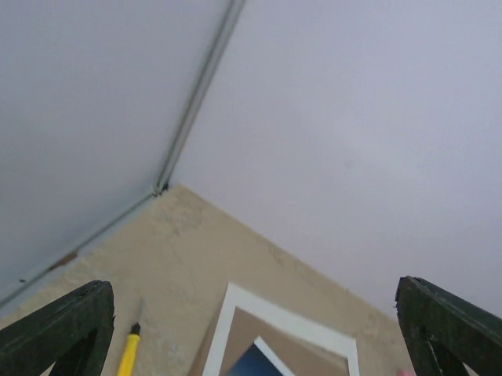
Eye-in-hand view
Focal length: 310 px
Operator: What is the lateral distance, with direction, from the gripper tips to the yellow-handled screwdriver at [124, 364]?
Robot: 6.9 inches left
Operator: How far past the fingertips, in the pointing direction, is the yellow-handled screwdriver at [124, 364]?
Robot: 7.7 inches
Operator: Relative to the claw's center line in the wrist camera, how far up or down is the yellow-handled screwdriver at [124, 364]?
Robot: 12.6 inches down
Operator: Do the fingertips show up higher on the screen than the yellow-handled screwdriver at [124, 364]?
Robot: yes
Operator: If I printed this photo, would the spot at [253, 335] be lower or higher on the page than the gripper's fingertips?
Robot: lower
